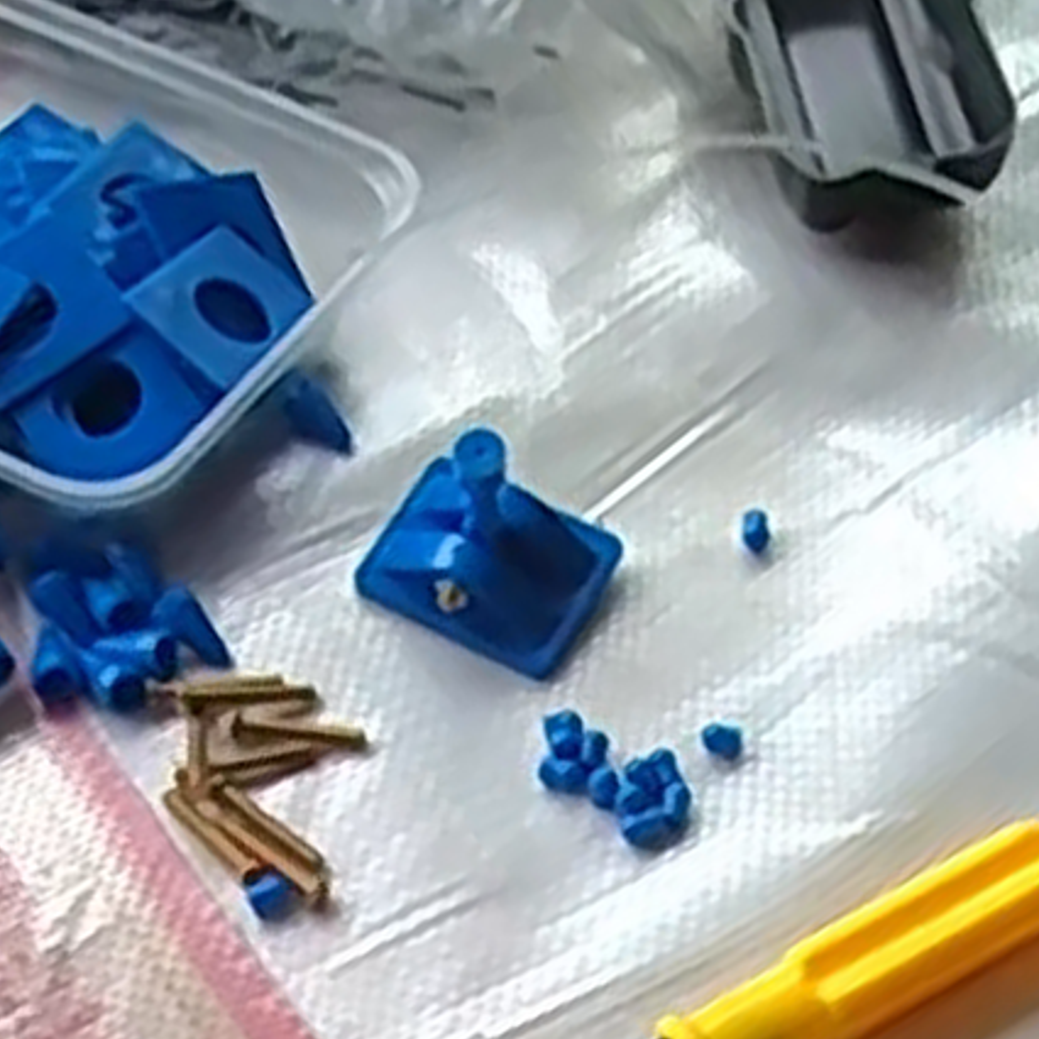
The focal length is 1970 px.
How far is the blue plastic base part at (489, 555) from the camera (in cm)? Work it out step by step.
Edge pixels: (403, 500), (590, 632)
Actual span ≈ 4.5 cm
Apparent span = √((590 − 403)² + (632 − 500)²) = 229 px
Distance = focal length × actual span ÷ apparent span = 1970 × 4.5 ÷ 229 = 38.7 cm
